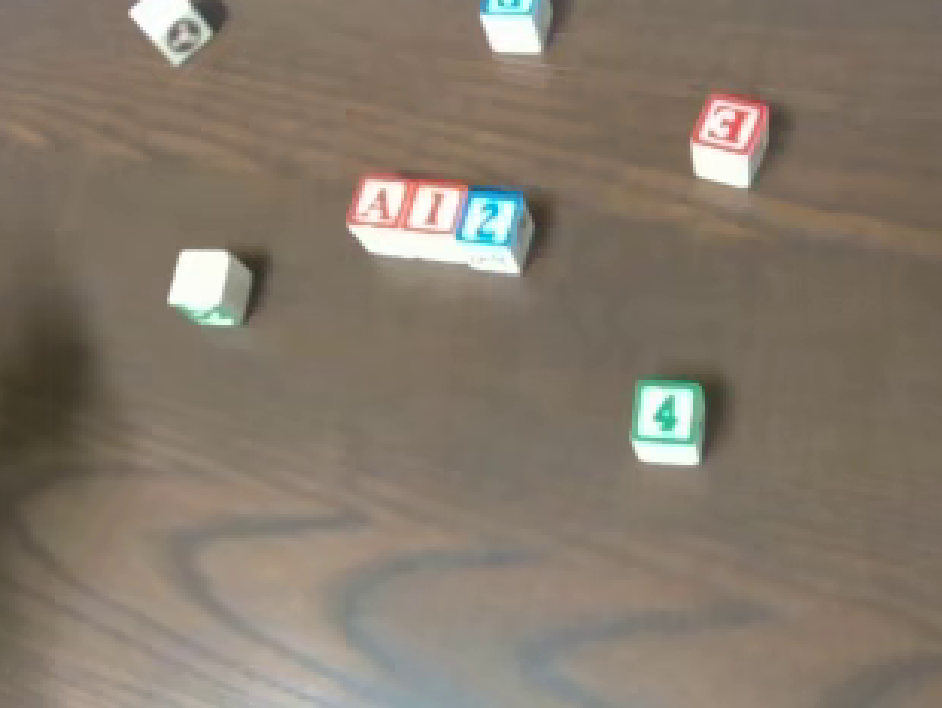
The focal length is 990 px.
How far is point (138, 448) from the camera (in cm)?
53.2
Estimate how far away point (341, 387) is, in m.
0.516
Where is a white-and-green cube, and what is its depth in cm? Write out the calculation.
Location: (666, 433)
Endpoints: (668, 381), (668, 463)
Apparent size = 463 - 381 = 82 px
Actual size ≈ 3.8 cm
Depth = focal length × actual size / apparent size = 990 × 3.8 / 82 = 45.9 cm
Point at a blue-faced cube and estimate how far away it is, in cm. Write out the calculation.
Location: (496, 223)
Endpoints: (493, 189), (493, 271)
Apparent size = 271 - 189 = 82 px
Actual size ≈ 4.1 cm
Depth = focal length × actual size / apparent size = 990 × 4.1 / 82 = 49.5 cm
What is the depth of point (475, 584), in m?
0.468
